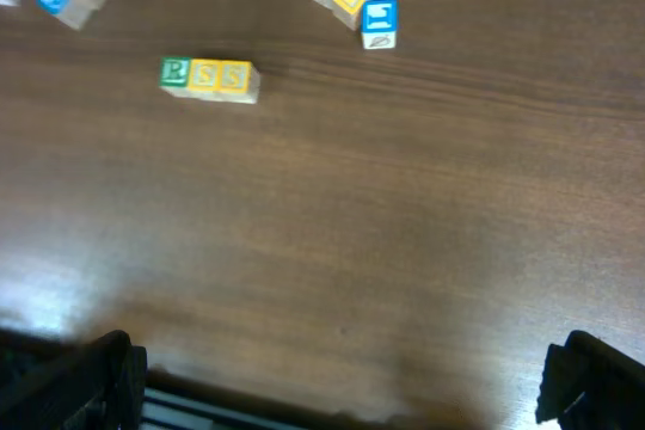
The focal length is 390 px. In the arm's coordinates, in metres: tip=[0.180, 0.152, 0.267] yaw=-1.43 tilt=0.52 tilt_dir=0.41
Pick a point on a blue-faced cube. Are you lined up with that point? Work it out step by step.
Blue-faced cube: at (376, 37)
Where the gripper would land: (369, 271)
Gap right in the picture ≈ 0.009 m
Gap up in the picture ≈ 0.219 m
Picture right, in the arm's axes = (cos(yaw), sin(yaw)) = (cos(-1.43), sin(-1.43)) = (0.140, -0.990)
Picture up, in the arm's axes = (-sin(yaw), cos(yaw)) = (0.990, 0.140)
Move = gap right · picture right + gap up · picture up = 0.009 · (0.140, -0.990) + 0.219 · (0.990, 0.140) = (0.218, 0.022) m
New position = tip + move = (0.180, 0.152) + (0.218, 0.022) = (0.398, 0.174) m
Length of the move = √(0.218² + 0.022²) = 0.219 m
Lined up (within 0.02 m)? 0.219 ≥ 0.02, so no
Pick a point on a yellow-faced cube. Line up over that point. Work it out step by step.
Yellow-faced cube: at (240, 78)
Where the gripper would land: (369, 271)
Gap right in the picture ≈ -0.120 m
Gap up in the picture ≈ 0.184 m
Picture right, in the arm's axes = (cos(yaw), sin(yaw)) = (cos(-1.43), sin(-1.43)) = (0.140, -0.990)
Picture up, in the arm's axes = (-sin(yaw), cos(yaw)) = (0.990, 0.140)
Move = gap right · picture right + gap up · picture up = -0.120 · (0.140, -0.990) + 0.184 · (0.990, 0.140) = (0.165, 0.145) m
New position = tip + move = (0.180, 0.152) + (0.165, 0.145) = (0.345, 0.297) m
Length of the move = √(0.165² + 0.145²) = 0.220 m
Lined up before moving (within 0.02 m)? 0.220 ≥ 0.02, so no
